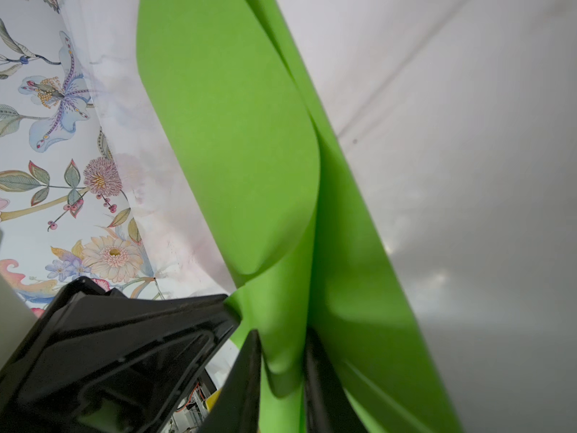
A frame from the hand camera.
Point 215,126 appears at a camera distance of 0.088m.
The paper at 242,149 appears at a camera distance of 0.080m.
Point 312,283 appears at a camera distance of 0.083m.
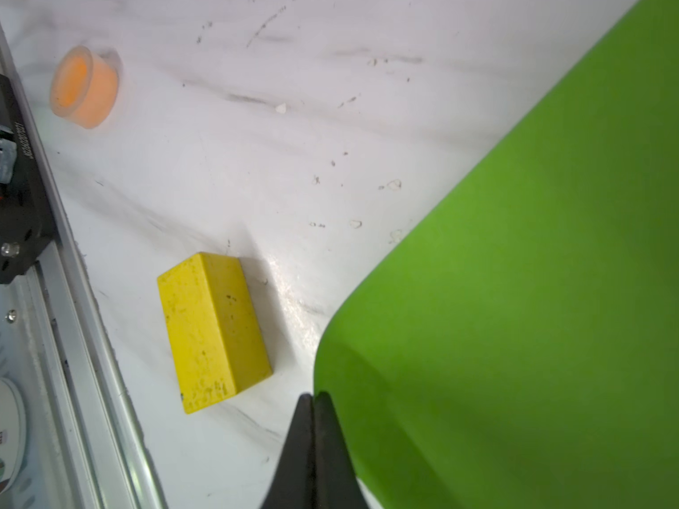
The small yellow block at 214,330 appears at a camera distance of 0.122m.
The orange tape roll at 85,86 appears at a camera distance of 0.186m.
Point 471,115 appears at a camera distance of 0.128m.
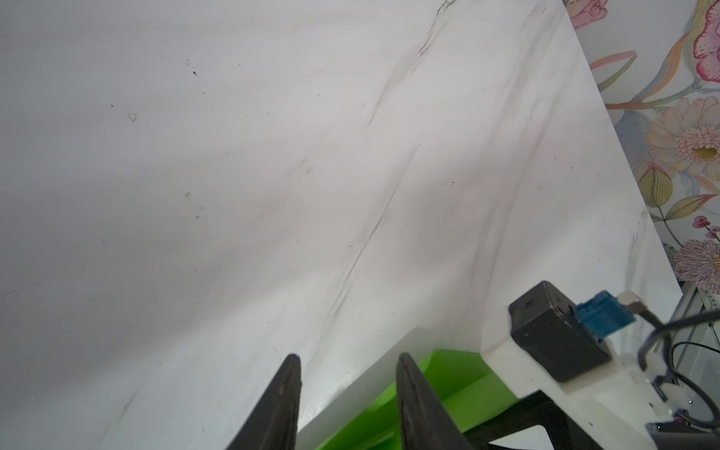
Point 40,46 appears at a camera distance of 0.135m.
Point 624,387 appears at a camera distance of 0.125m.
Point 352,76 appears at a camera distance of 0.225m.
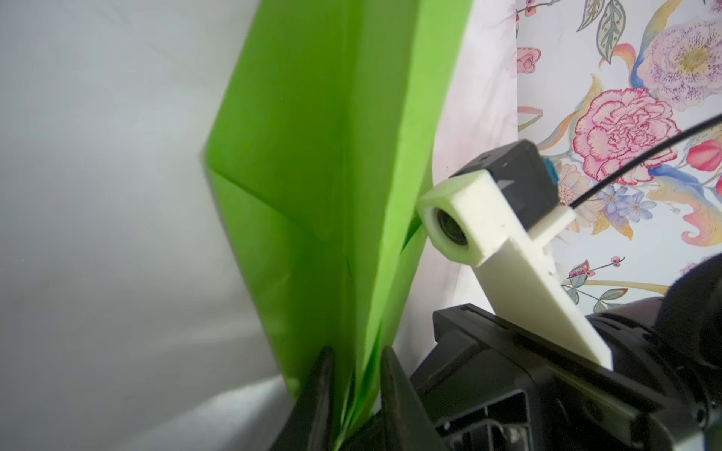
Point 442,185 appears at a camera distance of 0.105m.
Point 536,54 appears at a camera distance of 0.491m.
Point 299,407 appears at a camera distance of 0.066m.
